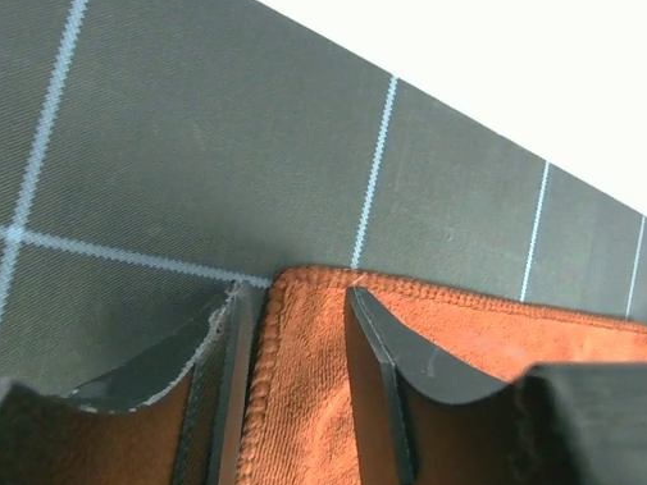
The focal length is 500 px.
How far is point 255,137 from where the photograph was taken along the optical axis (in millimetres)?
151

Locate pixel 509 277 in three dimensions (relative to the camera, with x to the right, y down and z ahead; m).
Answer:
(0.084, 0.016, 0.230)

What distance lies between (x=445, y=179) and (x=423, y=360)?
0.408 ft

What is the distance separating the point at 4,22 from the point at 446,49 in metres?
0.145

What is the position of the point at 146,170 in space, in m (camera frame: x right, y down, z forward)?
(-0.047, -0.019, 0.133)

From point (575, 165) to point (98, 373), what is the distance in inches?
9.27

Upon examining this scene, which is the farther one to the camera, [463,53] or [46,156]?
[463,53]

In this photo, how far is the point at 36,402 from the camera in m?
0.036

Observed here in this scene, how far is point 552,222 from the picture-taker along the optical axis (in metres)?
0.248

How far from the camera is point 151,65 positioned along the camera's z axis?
132mm

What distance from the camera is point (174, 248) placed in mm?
139

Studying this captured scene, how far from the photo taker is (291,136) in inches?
6.25

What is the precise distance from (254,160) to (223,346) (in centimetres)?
6.7

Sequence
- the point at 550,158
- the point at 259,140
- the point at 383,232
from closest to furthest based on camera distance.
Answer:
the point at 259,140 → the point at 383,232 → the point at 550,158

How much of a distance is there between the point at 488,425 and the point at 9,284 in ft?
0.375

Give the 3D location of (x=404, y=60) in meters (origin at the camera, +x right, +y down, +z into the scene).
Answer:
(0.029, -0.066, 0.183)

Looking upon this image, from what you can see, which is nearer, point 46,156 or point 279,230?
point 46,156

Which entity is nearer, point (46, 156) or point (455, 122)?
point (46, 156)

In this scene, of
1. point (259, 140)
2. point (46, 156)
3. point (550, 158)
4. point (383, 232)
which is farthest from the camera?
point (550, 158)

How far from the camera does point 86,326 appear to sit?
0.127m

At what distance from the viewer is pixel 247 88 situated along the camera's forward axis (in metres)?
0.149

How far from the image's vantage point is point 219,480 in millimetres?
93

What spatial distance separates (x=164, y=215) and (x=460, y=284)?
0.418 ft
